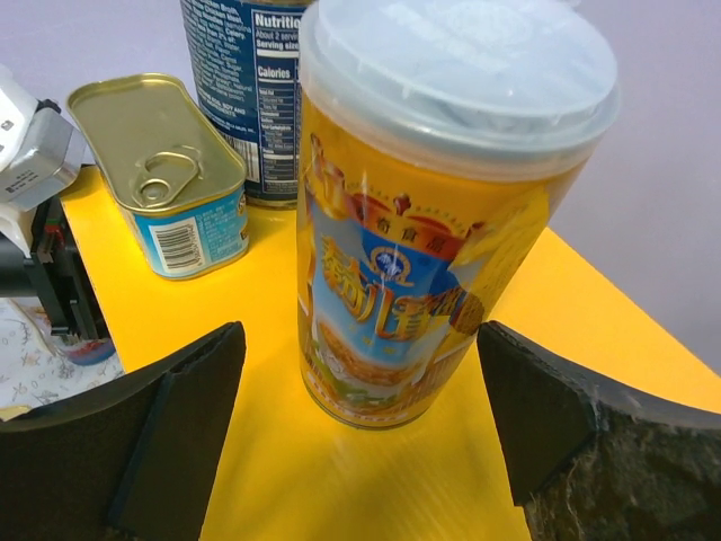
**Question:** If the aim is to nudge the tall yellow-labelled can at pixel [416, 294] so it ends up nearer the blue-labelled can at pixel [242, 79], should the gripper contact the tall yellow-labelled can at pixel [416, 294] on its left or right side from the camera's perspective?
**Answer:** Right

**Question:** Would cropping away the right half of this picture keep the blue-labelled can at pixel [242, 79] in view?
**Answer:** Yes

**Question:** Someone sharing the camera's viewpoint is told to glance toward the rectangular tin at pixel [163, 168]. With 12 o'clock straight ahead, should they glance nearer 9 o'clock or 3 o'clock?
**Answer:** 9 o'clock

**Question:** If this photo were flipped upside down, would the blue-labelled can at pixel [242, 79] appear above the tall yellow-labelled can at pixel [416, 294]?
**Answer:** No

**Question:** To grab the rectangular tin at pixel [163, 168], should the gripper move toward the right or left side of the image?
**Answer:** Left

